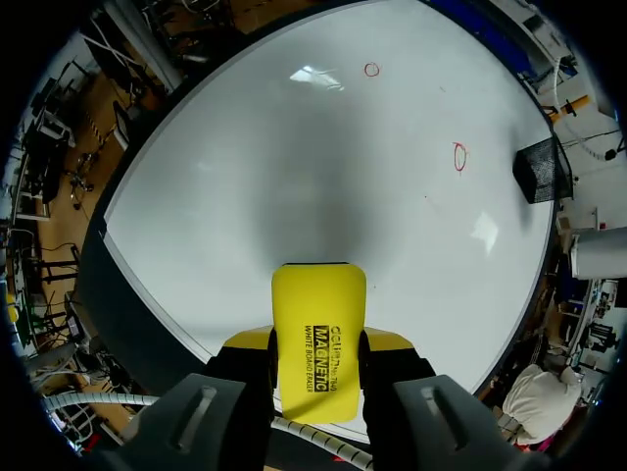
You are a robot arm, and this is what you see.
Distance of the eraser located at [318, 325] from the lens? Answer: Roughly 0.09 m.
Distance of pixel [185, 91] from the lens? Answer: Roughly 0.17 m.
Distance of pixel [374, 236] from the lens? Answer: Roughly 0.18 m.
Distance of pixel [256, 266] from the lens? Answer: Roughly 0.17 m.
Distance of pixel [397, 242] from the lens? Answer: Roughly 0.18 m.
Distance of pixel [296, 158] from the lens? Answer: Roughly 0.18 m.
